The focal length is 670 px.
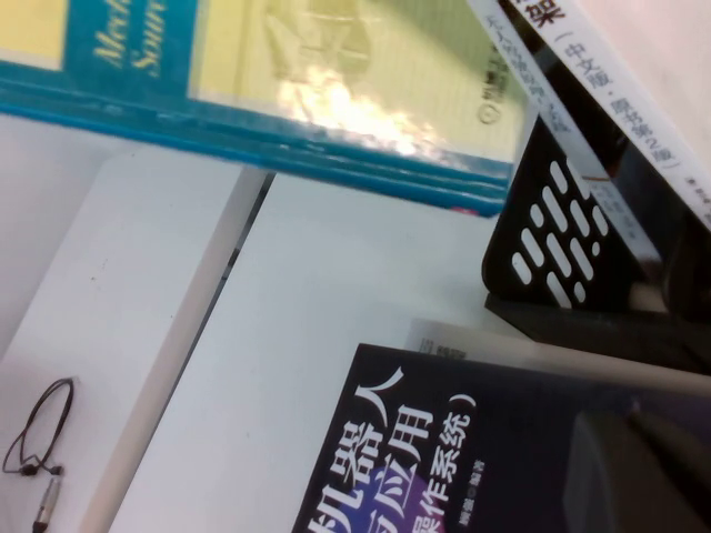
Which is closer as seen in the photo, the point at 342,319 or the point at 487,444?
the point at 487,444

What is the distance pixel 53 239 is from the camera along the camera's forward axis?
3.765 ft

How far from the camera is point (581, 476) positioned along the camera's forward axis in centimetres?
10.8

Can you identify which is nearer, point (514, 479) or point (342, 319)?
point (514, 479)

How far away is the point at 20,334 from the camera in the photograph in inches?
42.02

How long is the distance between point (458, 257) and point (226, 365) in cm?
25.2

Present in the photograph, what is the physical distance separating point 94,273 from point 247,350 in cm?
46.2

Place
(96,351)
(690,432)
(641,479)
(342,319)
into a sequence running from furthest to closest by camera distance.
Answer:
(96,351) → (342,319) → (690,432) → (641,479)

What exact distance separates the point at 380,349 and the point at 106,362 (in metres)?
0.547

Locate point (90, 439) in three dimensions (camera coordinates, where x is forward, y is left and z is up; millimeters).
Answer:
(732, 283, -170)

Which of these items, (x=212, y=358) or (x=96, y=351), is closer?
(x=212, y=358)

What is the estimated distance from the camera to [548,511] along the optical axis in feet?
0.802

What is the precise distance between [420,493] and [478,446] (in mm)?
34

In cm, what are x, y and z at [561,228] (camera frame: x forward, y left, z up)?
(34.4, -10.6, 2.7)

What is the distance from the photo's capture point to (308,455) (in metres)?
0.472

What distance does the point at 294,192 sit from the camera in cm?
65.7

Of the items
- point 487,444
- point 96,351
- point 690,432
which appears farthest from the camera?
point 96,351

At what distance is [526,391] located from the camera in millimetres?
272

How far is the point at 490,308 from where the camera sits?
30.7cm

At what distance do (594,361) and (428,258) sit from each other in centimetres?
19.1

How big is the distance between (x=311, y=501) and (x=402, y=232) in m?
0.237

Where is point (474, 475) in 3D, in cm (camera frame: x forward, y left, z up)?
(27.2, -4.9, -7.8)

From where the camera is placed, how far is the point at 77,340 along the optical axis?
889 mm
